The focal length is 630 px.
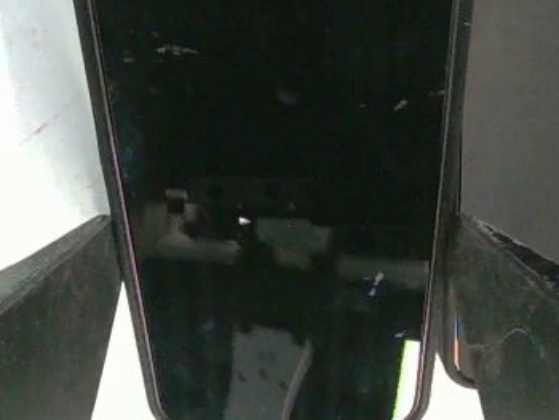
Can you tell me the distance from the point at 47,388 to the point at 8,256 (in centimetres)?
5.7

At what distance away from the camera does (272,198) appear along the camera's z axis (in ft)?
0.465

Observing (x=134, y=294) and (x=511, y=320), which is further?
(x=134, y=294)

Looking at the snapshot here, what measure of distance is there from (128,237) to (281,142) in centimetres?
4.2

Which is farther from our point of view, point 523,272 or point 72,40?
point 72,40

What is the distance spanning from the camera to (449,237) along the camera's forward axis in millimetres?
152

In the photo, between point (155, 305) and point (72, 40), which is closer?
point (72, 40)

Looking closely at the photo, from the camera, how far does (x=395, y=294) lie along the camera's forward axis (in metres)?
0.157

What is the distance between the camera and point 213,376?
0.168 m

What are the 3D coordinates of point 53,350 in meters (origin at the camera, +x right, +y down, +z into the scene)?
(-0.039, 0.024, 0.110)

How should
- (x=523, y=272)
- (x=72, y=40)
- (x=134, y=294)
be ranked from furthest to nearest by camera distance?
(x=134, y=294)
(x=72, y=40)
(x=523, y=272)

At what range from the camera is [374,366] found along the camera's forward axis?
168mm

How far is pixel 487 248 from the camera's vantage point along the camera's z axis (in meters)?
0.125

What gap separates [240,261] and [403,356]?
0.172ft

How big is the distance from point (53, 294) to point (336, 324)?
0.075 metres

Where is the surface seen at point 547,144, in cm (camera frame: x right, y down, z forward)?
(6.4, -1.6, 14.6)

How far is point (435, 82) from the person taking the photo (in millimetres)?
130

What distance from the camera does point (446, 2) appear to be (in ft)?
0.400

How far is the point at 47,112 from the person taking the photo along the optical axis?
0.450 ft

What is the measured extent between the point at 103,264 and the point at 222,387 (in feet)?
0.176

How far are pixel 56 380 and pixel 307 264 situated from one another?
0.205 ft

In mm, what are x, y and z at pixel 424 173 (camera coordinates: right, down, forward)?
(33, -8, 141)

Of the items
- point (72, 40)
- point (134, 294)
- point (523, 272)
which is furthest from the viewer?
point (134, 294)
